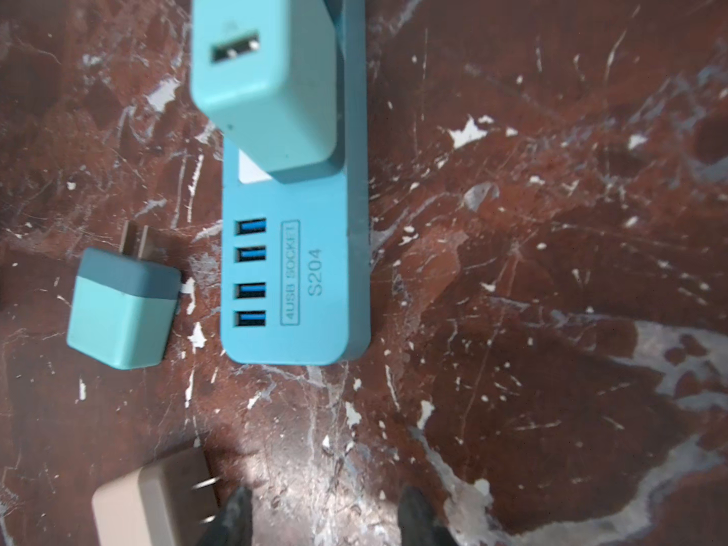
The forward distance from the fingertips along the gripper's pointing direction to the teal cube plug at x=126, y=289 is 0.074 metres.
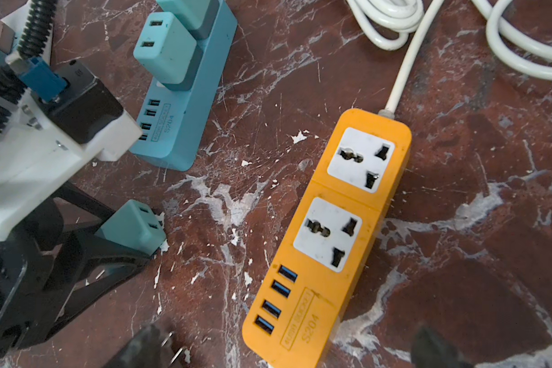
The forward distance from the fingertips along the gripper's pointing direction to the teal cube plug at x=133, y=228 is 0.136 metres.
